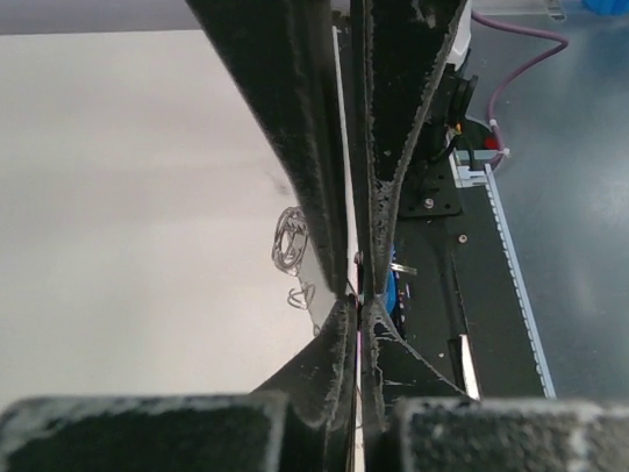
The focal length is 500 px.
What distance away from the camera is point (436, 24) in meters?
0.080

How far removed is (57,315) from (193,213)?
163 millimetres

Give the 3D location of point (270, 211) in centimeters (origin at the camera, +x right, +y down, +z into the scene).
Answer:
(-4.7, -2.7, 55.7)

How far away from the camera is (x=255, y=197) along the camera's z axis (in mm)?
568

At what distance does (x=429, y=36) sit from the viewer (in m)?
0.082

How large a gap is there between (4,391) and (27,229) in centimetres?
17.4

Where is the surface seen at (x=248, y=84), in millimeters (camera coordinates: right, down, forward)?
(-11, -27, 90)

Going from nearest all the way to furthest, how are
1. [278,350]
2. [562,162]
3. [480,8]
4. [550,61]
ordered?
[278,350] → [562,162] → [550,61] → [480,8]

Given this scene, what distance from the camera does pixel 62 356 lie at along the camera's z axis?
1.572ft

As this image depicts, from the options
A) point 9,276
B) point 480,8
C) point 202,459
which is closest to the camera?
point 202,459

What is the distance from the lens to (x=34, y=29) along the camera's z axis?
31.34 inches

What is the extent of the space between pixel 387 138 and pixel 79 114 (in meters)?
0.641

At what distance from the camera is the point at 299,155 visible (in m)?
0.102

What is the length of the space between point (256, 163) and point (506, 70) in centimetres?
36.2

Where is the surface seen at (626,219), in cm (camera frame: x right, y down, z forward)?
(34.6, -1.9, 52.1)

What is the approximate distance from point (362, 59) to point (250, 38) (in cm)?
1.9

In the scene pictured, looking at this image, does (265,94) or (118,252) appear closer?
(265,94)

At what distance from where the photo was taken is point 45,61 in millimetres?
703

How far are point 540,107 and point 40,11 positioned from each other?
721 mm

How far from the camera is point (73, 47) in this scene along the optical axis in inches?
28.25

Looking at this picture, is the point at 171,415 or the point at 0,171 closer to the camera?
the point at 171,415

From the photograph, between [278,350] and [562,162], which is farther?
[562,162]

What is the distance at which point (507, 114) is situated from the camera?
0.613 meters
